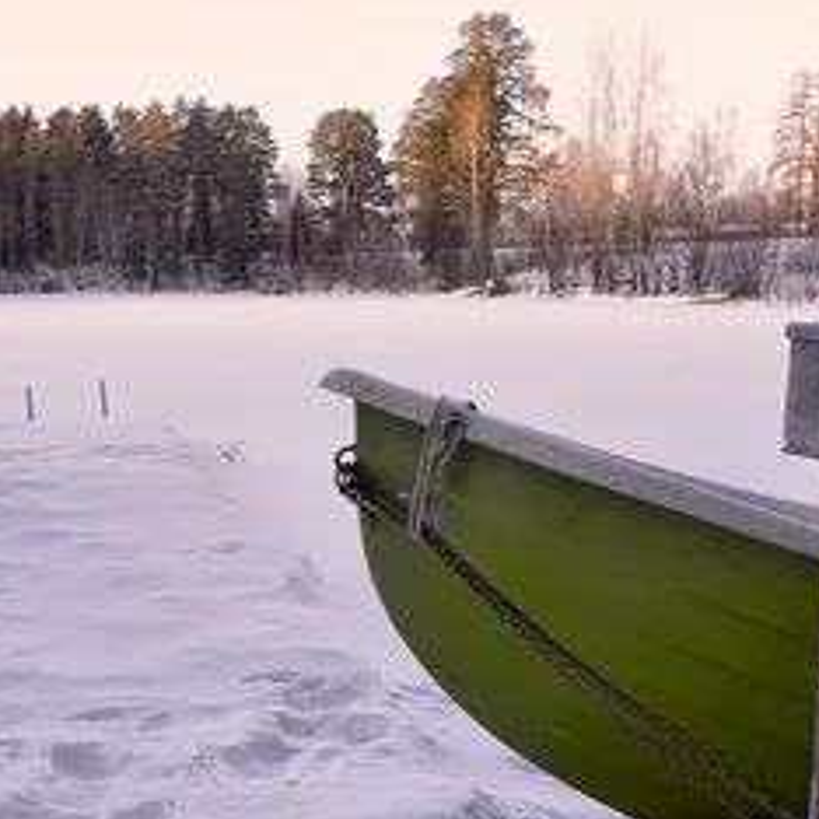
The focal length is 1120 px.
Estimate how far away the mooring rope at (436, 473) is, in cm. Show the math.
Endpoints: (460, 397), (410, 535)
Actual span ~ 35.6 cm
Span in pixels = sqrt((460 - 410)**2 + (535 - 397)**2) = 147 px
Depth = focal length * actual span / span in pixels = 1120 * 35.6 / 147 = 271.2 cm
